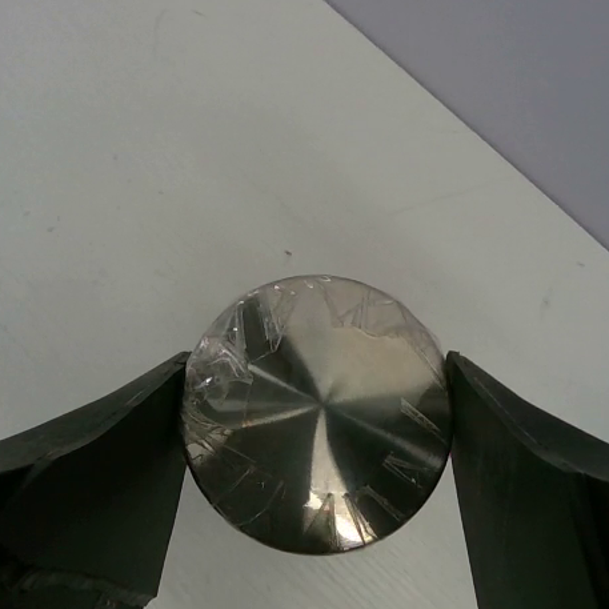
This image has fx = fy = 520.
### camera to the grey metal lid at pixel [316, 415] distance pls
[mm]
Close to 124 millimetres.

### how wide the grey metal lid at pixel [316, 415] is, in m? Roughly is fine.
I'd put it at 0.07 metres.

